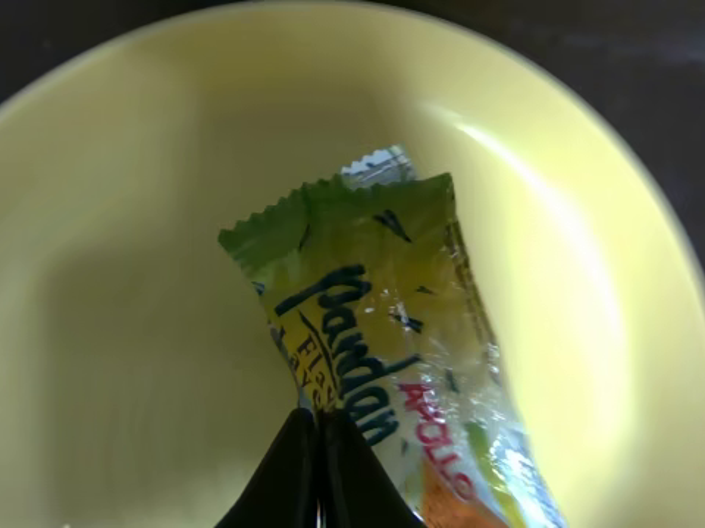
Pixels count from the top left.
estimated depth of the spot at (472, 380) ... 4.3 inches
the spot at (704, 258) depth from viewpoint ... 6.0 inches
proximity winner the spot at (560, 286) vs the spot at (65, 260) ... the spot at (65, 260)
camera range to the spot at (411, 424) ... 4.1 inches
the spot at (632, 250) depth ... 4.9 inches
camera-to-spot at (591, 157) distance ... 4.6 inches
